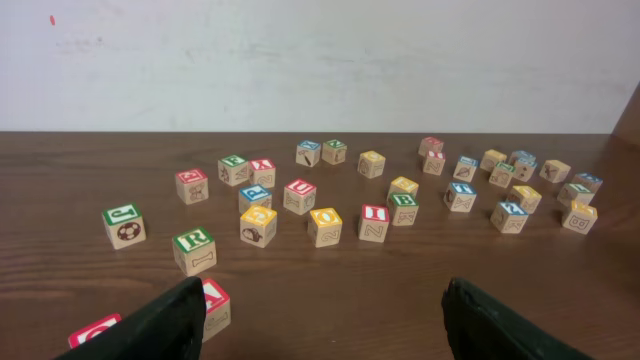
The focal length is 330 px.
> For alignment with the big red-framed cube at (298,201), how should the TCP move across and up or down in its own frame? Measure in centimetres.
2.9 to the left, then 12.7 down
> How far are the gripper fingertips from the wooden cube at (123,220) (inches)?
11.7
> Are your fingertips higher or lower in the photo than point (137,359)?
higher
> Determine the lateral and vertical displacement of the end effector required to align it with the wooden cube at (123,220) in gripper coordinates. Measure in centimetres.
19.6 to the left, then 10.3 down
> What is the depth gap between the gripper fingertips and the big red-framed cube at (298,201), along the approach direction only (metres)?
0.277
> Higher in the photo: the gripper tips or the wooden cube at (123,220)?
the wooden cube at (123,220)
